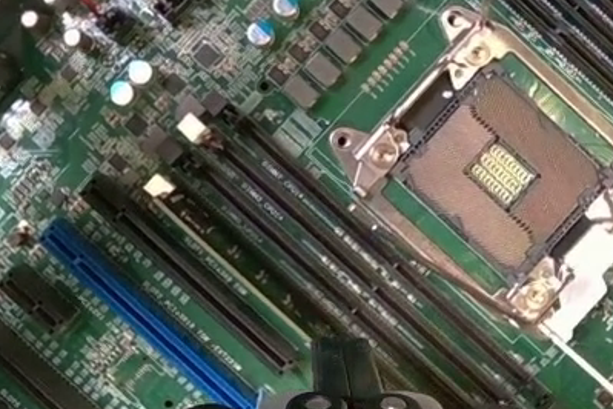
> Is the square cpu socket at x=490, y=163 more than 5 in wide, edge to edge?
no
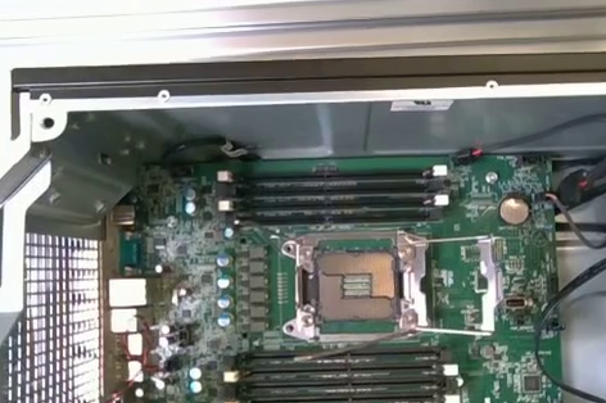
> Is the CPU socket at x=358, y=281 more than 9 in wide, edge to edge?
no
